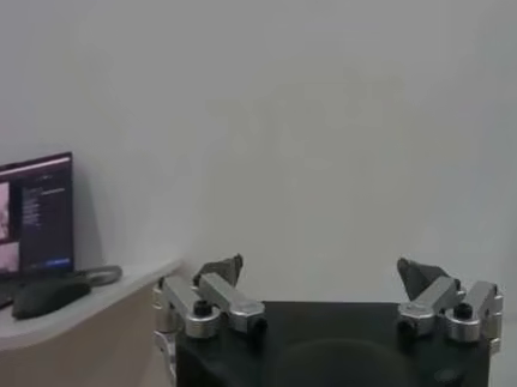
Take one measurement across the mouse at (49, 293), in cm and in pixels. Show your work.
Real span ≈ 4.1 cm
Edges: (47, 281), (53, 310)
Span in pixels = √((53 - 47)² + (310 - 281)²) = 30 px
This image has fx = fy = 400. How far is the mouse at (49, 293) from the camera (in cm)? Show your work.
Distance = focal length × real span / span in pixels = 400 × 4.1 / 30 = 54.7 cm
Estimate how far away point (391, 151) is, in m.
0.71
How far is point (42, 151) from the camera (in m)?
0.81
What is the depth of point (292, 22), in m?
0.72
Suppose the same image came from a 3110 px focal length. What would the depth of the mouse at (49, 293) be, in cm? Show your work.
Distance = focal length × real span / span in pixels = 3110 × 4.1 / 30 = 425.0 cm
